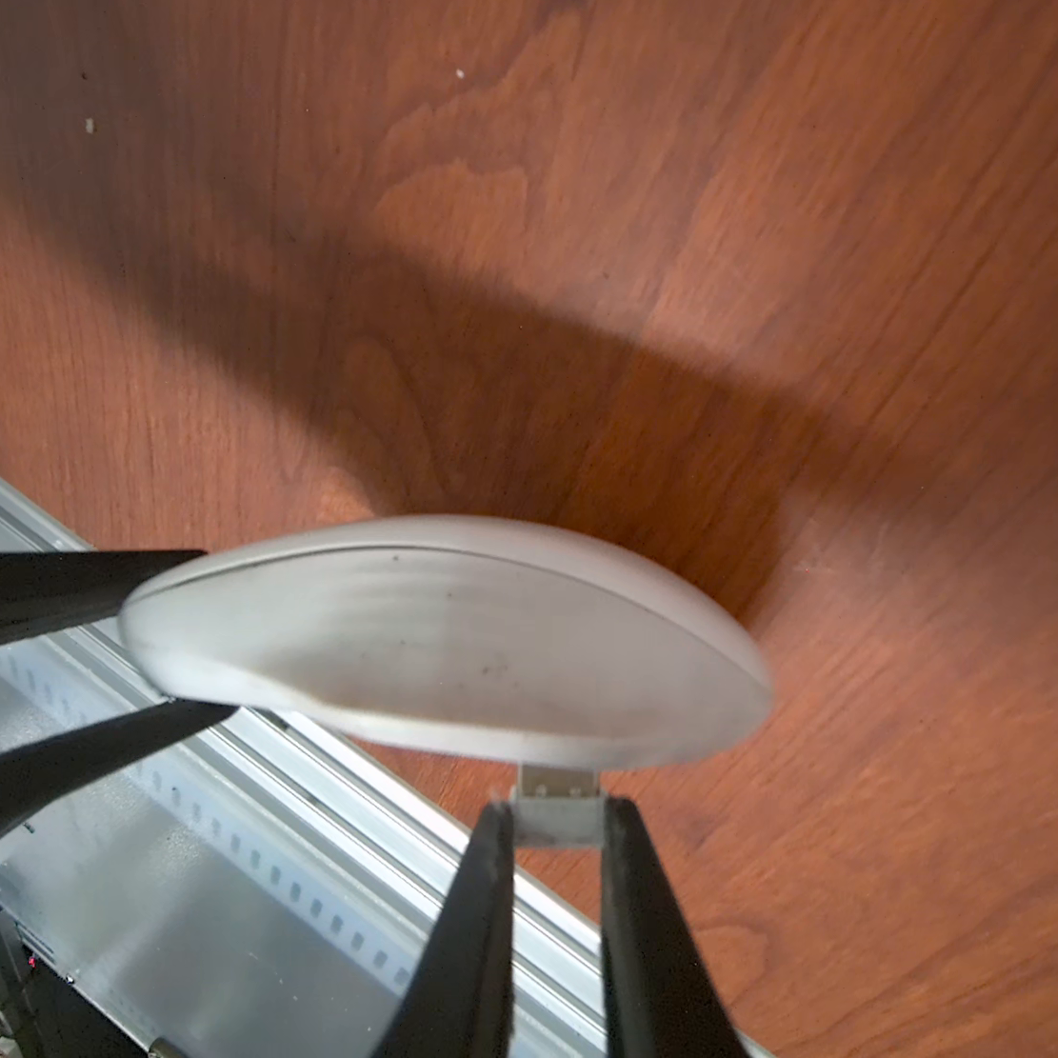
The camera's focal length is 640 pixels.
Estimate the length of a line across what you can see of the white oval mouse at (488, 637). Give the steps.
Actual span: about 10.2 cm
Opposite edges: (136, 590), (768, 676)
Span in the image = sqrt((768 - 136)^2 + (676 - 590)^2) = 638 px
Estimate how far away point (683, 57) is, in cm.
9.6
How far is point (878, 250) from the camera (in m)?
0.096
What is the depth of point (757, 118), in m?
0.096
